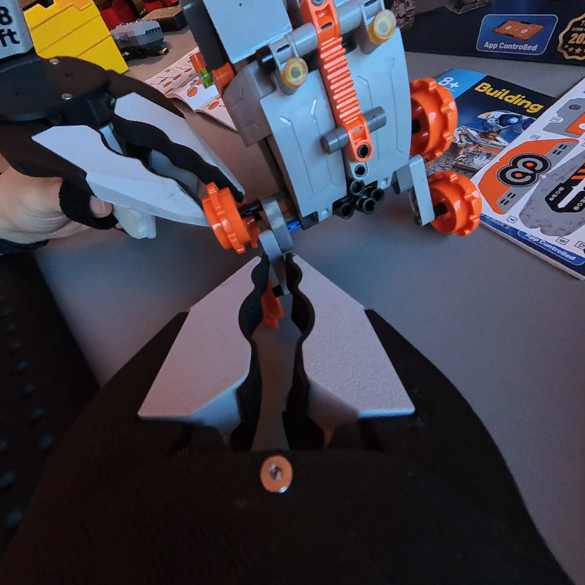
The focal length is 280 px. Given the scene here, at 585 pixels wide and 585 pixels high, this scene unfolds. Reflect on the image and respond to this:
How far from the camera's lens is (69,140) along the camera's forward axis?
136 mm

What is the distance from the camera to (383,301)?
166 millimetres

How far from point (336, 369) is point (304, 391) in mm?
10

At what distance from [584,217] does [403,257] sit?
3.79 inches

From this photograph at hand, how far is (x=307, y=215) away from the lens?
0.455 ft

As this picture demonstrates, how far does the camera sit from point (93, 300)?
22.1cm

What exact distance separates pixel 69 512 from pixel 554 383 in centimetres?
17.6

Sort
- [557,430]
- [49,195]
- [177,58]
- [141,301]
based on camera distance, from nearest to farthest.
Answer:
[557,430]
[49,195]
[141,301]
[177,58]

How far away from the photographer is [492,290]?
0.155 meters

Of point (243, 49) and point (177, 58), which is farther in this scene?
point (177, 58)

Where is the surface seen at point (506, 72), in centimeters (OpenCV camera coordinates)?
(18.0, -18.7, 23.6)

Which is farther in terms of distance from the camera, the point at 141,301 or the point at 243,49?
the point at 141,301

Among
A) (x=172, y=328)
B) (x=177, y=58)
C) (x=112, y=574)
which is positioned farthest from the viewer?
(x=177, y=58)

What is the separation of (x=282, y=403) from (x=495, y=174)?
0.656 ft

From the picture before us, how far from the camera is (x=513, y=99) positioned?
0.706ft

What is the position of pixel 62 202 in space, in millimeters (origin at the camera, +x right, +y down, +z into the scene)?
(-133, -52, 152)

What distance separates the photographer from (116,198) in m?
0.136

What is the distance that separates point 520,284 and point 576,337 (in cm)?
3.2

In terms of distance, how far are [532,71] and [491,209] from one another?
6.26 inches

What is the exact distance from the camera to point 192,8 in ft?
0.309

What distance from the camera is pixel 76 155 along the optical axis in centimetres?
13.2

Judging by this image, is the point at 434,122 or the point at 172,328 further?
the point at 434,122

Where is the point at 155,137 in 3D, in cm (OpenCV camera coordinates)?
(-8.3, -9.3, 15.8)
